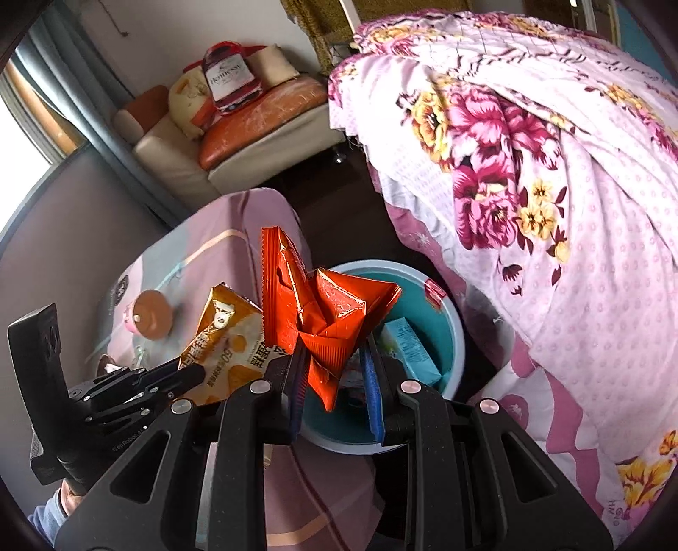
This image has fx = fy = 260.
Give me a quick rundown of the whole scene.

A black gripper is holding a crumpled wrapper over a round bin in what looks like a bedroom. A bed with floral bedding is on the right, and a cloth-covered surface with a few items is on the left. An armchair with cushions and a bag sits in the background.

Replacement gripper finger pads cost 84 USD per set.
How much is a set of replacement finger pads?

A set costs 84 USD.

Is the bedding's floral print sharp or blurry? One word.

Sharp

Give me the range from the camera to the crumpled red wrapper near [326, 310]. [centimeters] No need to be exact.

Maybe 11 cm.

